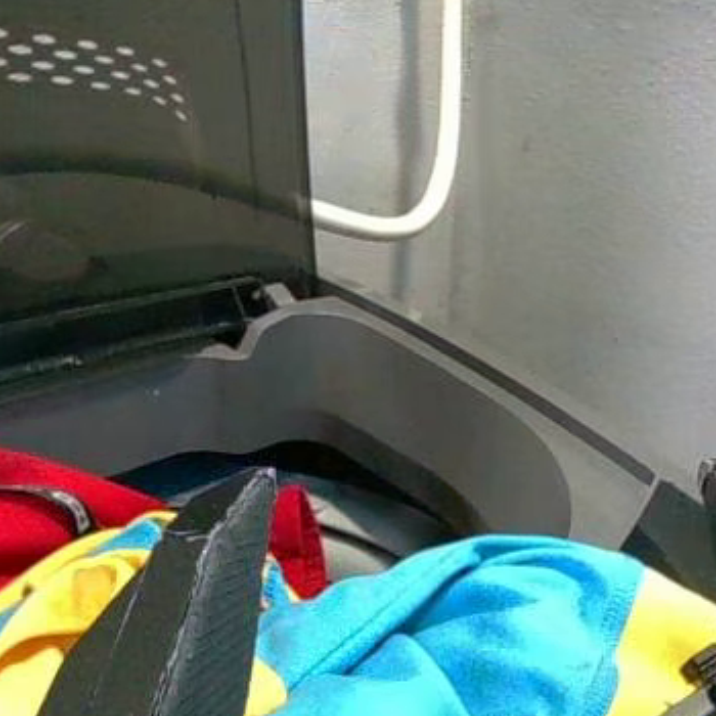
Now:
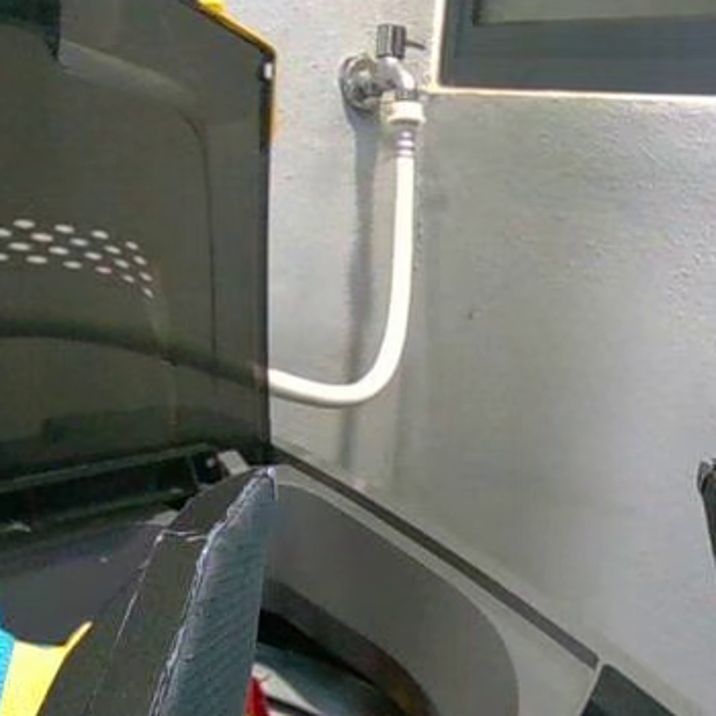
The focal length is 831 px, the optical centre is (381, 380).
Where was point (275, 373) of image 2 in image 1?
[320, 204]
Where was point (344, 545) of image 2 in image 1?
[396, 373]
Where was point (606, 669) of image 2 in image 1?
[662, 485]
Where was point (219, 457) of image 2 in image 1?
[265, 289]
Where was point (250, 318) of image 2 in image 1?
[291, 143]
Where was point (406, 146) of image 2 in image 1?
out of view
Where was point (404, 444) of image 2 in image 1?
[458, 286]
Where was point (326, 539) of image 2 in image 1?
[377, 368]
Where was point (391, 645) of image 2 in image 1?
[445, 470]
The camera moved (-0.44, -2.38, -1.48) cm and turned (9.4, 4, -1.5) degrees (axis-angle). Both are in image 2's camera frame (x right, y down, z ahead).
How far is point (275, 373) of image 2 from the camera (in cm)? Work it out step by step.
Match in image 1: (320, 204)
Lens distortion: small
Without the rotation = (320, 204) rotated by (-9.4, -4, 1.5) degrees = (266, 340)
Shift in y = 340 − 373 = -33 px
Pixels from centre = 340 − 380 = -40 px
Depth = (focal length × move down − pixels from centre × move ahead) ÷ shift = (831 × (-2.38) − (-40) × (-1.48)) ÷ (-33) = (-1977.78 − 59.2) ÷ (-33) = -2036.98 ÷ (-33) = 61.7 cm
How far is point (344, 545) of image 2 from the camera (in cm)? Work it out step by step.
Match in image 1: (396, 373)
Lens distortion: small
Without the rotation = (396, 373) rotated by (-9.4, -4, 1.5) degrees = (336, 510)
Shift in y = 510 − 545 = -35 px
Pixels from centre = 510 − 380 = 130 px
Depth = (focal length × move down − pixels from centre × move ahead) ÷ shift = (831 × (-2.38) − 130 × (-1.48)) ÷ (-35) = (-1977.78 − (-192.4)) ÷ (-35) = -1785.38 ÷ (-35) = 51.0 cm
